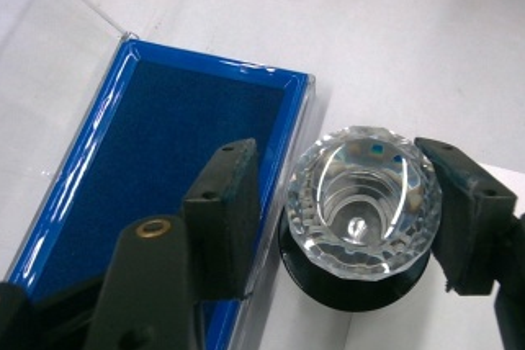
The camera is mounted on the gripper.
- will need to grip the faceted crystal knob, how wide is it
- approximately 3.9cm
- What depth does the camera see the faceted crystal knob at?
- approximately 9.8cm
